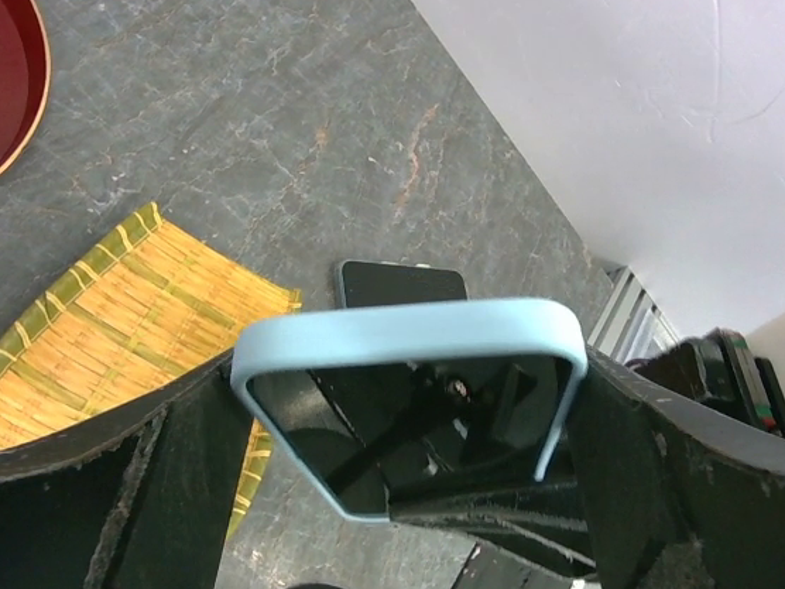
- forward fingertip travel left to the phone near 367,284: 233 mm.
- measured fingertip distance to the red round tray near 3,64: 389 mm.
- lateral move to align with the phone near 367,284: Left by 39 mm.
